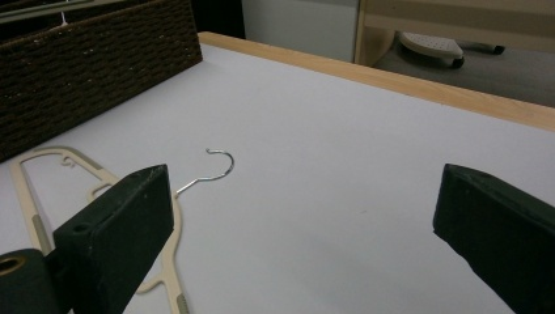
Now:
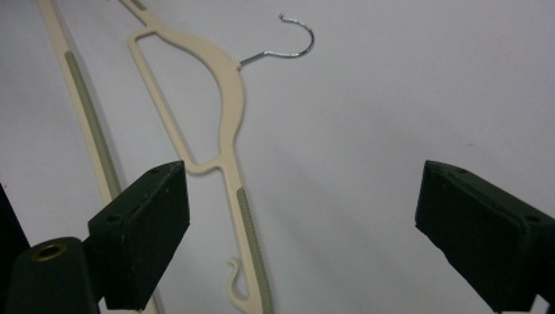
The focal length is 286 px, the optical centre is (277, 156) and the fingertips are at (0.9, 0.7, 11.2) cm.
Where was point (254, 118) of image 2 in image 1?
[190, 233]
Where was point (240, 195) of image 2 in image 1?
[179, 301]
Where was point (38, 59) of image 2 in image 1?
[8, 228]
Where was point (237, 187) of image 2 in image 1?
[177, 294]
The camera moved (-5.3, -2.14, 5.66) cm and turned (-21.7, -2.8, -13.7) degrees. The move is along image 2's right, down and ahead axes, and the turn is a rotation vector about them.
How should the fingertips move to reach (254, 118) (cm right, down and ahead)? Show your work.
Match in image 1: (190, 233)
Lens distortion: small
Without the rotation = (190, 233) rotated by (21.7, 2.8, 13.7) degrees = (204, 103)
Parallax in x = 204 - 254 = -50 px
Pixels from centre = 204 - 277 = -73 px
Depth = (focal length * move right - pixels from centre * move ahead) / parallax = (286 * (-5.3) - (-73) * 5.66) / (-50) = (-1515.8 - (-413.18)) / (-50) = -1102.62 / (-50) = 22.1 cm
Right of the camera = (x - centre x) * depth / focal length = (254 - 277) * 22.1 / 286 = -1.8 cm
Down from the camera = (y - centre y) * depth / focal length = (118 - 156) * 22.1 / 286 = -2.9 cm
Offset = (right, down, depth) - fingertips = (-1.8, -2.9, 22.1) - (0.9, 0.7, 11.2) = (-2.7, -3.6, 10.9) cm
Would closing now pinch that exact spot? no
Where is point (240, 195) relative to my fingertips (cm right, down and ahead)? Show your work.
Match in image 1: (179, 301)
Lens distortion: small
Without the rotation = (179, 301) rotated by (21.7, 2.8, 13.7) degrees = (187, 160)
Parallax in x = 187 - 240 = -53 px
Pixels from centre = 187 - 277 = -90 px
Depth = (focal length * move right - pixels from centre * move ahead) / parallax = (286 * (-5.3) - (-90) * 5.66) / (-53) = (-1515.8 - (-509.4)) / (-53) = -1006.4 / (-53) = 19.0 cm
Right of the camera = (x - centre x) * depth / focal length = (240 - 277) * 19.0 / 286 = -2.5 cm
Down from the camera = (y - centre y) * depth / focal length = (195 - 156) * 19.0 / 286 = 2.6 cm
Offset = (right, down, depth) - fingertips = (-2.5, 2.6, 19.0) - (0.9, 0.7, 11.2) = (-3.4, 1.9, 7.8) cm
Would closing now pinch that exact spot? no
